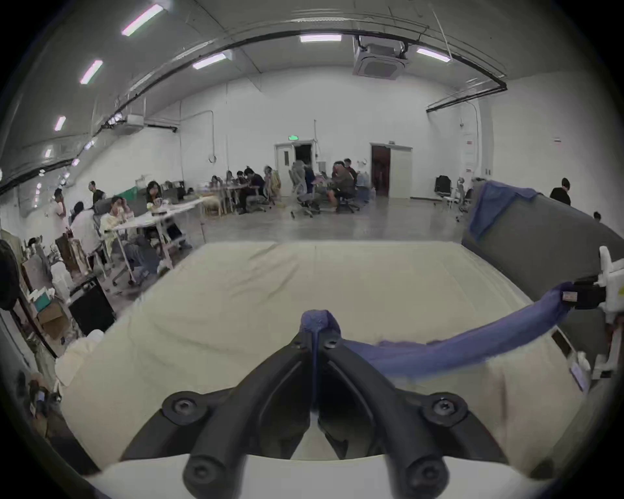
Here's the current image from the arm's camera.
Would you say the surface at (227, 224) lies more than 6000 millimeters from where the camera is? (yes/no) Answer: no
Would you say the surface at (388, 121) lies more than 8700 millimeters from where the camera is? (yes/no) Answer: no
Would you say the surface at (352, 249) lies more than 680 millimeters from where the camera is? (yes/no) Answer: yes
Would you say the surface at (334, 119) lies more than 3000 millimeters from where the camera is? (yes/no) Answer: yes
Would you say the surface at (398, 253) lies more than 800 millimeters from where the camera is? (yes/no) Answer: yes
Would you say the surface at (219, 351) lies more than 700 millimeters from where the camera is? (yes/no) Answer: no
